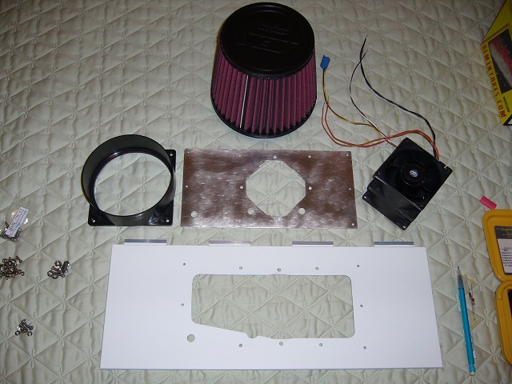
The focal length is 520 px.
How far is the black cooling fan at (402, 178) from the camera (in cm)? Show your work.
Edges: (428, 152), (381, 213)
True span ~ 11.2 cm
Apparent span = sqrt((428 - 381)**2 + (213 - 152)**2) = 77 px
Distance = focal length * true span / apparent span = 520 * 11.2 / 77 = 75.6 cm
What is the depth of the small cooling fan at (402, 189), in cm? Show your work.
Edges: (428, 152), (381, 213)
True span ~ 11.2 cm
Apparent span = sqrt((428 - 381)**2 + (213 - 152)**2) = 77 px
Distance = focal length * true span / apparent span = 520 * 11.2 / 77 = 75.6 cm
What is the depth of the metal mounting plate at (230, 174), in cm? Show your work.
Edges: (182, 187), (354, 189)
True span ~ 25.5 cm
Apparent span = sqrt((354 - 182)**2 + (189 - 187)**2) = 172 px
Distance = focal length * true span / apparent span = 520 * 25.5 / 172 = 77.1 cm
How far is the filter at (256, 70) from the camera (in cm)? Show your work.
Edges: (263, 2), (263, 137)
True span ~ 20.0 cm
Apparent span = 137 - 2 = 135 px
Distance = focal length * true span / apparent span = 520 * 20.0 / 135 = 77.0 cm
